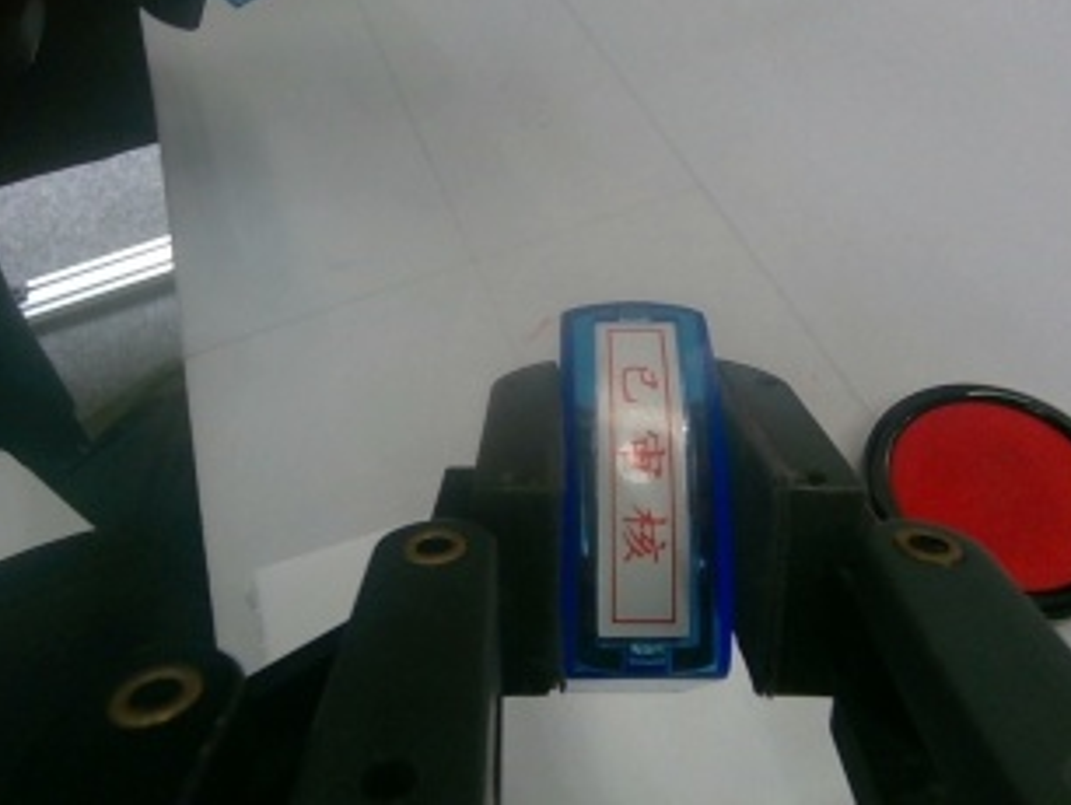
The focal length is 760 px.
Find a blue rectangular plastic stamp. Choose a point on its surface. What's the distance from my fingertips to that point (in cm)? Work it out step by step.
Where the fingertips would meet: pixel (625, 428), depth ≈ 11.2 cm
Blue rectangular plastic stamp: pixel (645, 551), depth ≈ 8.8 cm
Ahead = object depth − fingertip depth = 8.8 − 11.2 = -2.4 cm
Right of the fingertips ≈ 0.0 cm
Down from the fingertips ≈ 1.3 cm
Distance = √(ahead² + right² + down²) = √((-2.4)² + 0.0² + 1.3²) = 2.7 cm
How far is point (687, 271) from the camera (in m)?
0.270
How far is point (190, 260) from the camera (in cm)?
29.1
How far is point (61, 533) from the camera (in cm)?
26.2
